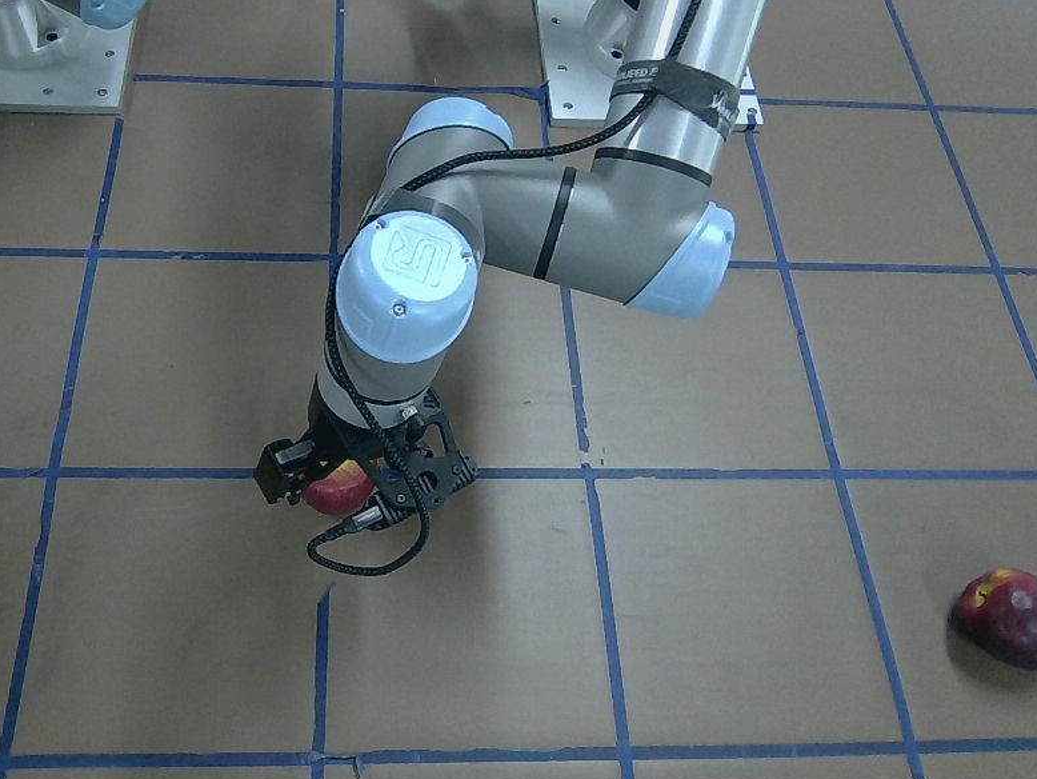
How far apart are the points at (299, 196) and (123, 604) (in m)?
0.452
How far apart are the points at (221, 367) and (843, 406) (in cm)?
60.9
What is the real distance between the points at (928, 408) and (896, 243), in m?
0.202
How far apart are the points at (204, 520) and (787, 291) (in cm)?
63.7
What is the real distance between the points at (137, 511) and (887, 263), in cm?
80.9
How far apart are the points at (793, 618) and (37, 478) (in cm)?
67.9
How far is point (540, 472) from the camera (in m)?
0.867
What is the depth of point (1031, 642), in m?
0.744
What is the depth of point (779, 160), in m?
1.065
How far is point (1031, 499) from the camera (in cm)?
87.0
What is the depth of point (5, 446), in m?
0.852
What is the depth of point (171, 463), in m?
0.855
